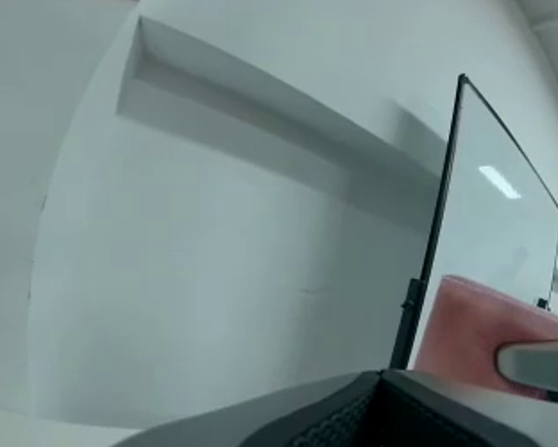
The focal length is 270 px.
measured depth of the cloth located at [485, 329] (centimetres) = 13
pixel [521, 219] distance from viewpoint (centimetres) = 72
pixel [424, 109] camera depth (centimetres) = 71
